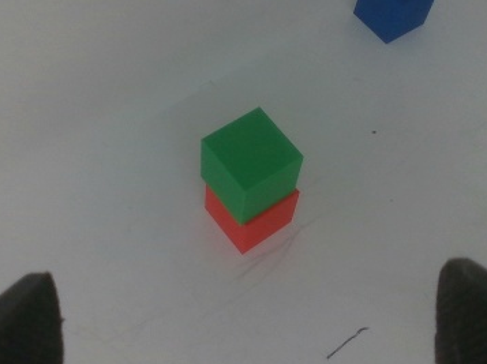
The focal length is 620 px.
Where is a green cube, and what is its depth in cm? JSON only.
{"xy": [251, 153], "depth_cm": 40.8}
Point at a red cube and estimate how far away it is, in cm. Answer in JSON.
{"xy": [257, 222], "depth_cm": 44.6}
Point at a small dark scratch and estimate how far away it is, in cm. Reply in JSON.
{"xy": [337, 349], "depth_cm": 44.8}
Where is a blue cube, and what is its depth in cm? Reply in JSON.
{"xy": [396, 2], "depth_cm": 58.4}
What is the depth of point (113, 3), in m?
0.663
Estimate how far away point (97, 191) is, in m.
0.520
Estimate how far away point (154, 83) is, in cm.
60.2
